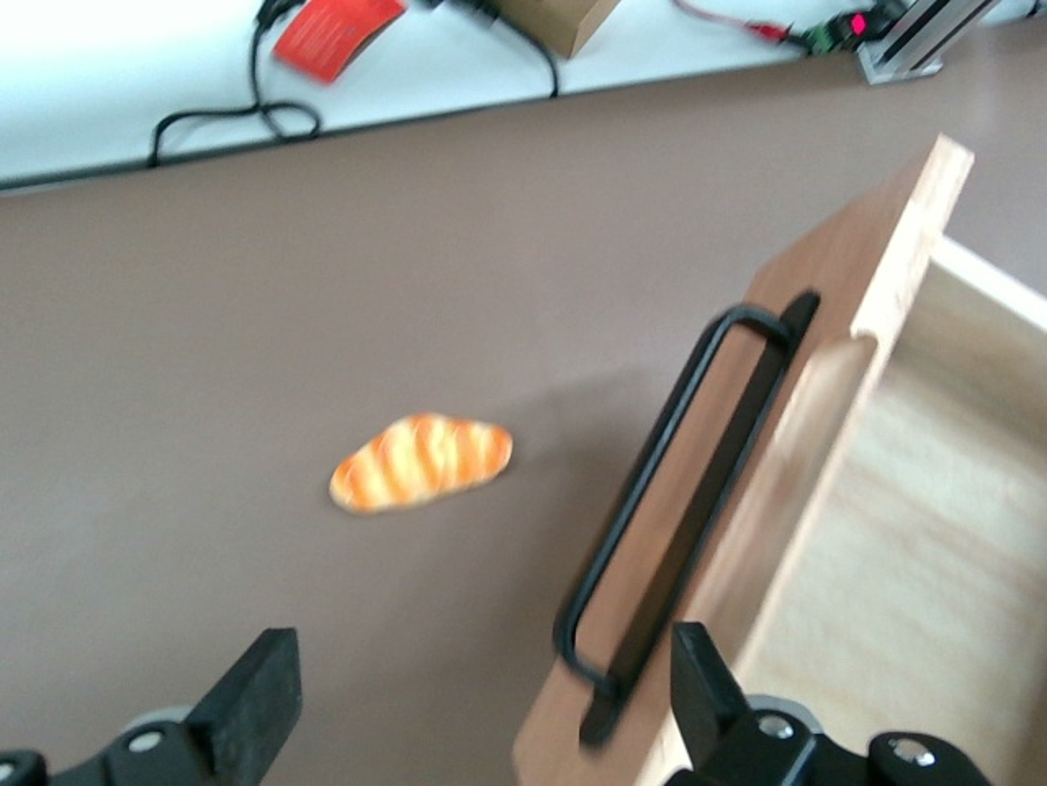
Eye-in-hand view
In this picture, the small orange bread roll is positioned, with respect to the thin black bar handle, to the left.
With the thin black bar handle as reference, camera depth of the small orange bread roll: farther.
